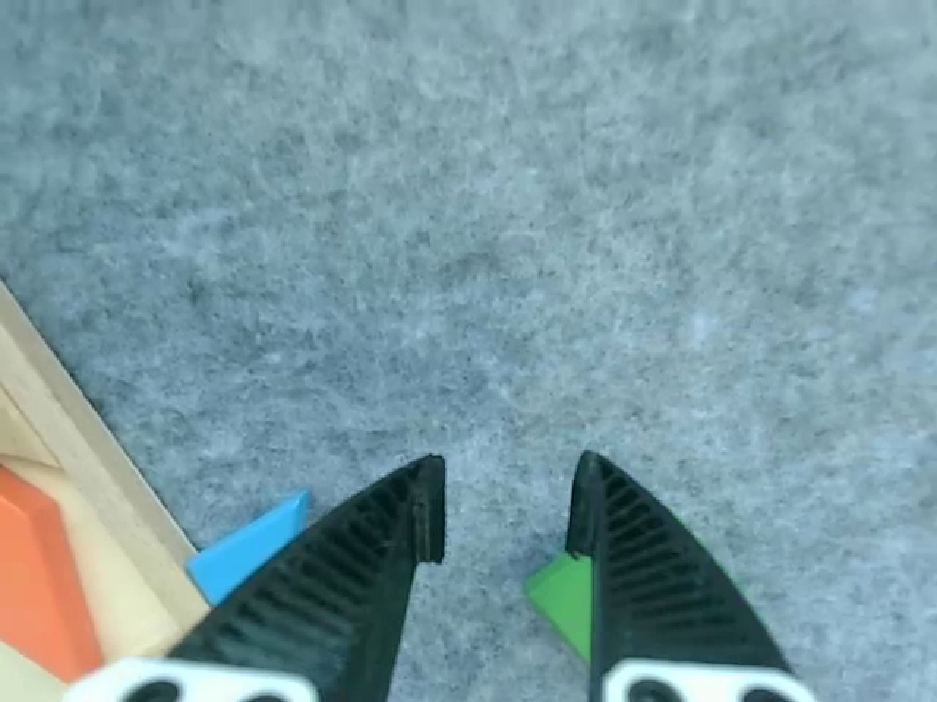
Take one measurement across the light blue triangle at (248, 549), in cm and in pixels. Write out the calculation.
Real span ≈ 3.1 cm
Edge pixels: (198, 584), (306, 510)
Span in pixels = √((306 − 198)² + (584 − 510)²) = 131 px
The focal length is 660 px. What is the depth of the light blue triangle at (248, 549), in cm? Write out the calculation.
Depth = focal length × real span ÷ span in pixels = 660 × 3.1 ÷ 131 = 15.6 cm
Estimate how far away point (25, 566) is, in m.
0.155
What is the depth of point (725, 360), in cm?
14.1
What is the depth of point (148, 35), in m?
0.144
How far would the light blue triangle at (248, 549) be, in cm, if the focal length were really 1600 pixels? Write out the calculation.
Depth = focal length × real span ÷ span in pixels = 1600 × 3.1 ÷ 131 = 37.9 cm
